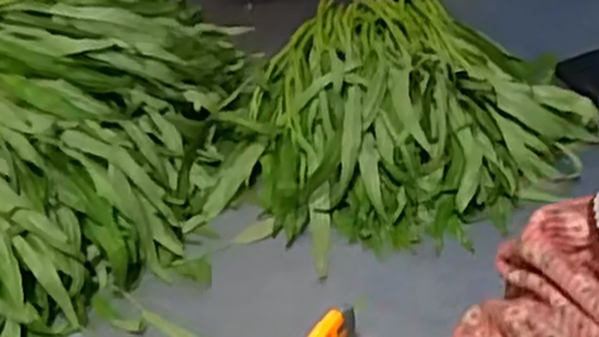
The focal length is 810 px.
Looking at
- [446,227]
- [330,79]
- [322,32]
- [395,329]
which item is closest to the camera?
[395,329]

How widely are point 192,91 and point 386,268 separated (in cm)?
25.3

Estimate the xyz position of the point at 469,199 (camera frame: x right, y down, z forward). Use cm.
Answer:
(13.5, 2.5, 64.0)

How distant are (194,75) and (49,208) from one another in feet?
0.654

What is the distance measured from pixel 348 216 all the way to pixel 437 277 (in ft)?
0.316

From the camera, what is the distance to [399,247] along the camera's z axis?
0.638 m

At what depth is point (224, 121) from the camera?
734 millimetres

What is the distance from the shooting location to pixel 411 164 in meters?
0.670

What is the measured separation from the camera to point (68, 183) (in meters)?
0.627

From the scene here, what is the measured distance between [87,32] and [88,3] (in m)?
0.034

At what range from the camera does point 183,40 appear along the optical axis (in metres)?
0.765

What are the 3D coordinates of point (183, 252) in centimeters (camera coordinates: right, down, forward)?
(-9.2, 6.6, 64.3)

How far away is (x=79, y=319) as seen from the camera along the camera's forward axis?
58.7 centimetres

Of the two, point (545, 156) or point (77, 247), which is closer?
point (77, 247)

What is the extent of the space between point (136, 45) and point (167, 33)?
0.141ft

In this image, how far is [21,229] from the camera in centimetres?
58.5

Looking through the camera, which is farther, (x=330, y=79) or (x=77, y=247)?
(x=330, y=79)

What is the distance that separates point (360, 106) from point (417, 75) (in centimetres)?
8.7

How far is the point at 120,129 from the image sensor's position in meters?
0.683

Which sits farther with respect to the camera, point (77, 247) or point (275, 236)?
point (275, 236)

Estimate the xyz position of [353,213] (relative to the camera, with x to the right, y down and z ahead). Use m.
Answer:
(0.044, 0.037, 0.663)

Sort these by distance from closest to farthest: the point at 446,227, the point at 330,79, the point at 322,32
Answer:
the point at 446,227
the point at 330,79
the point at 322,32

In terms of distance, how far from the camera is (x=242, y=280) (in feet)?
1.996
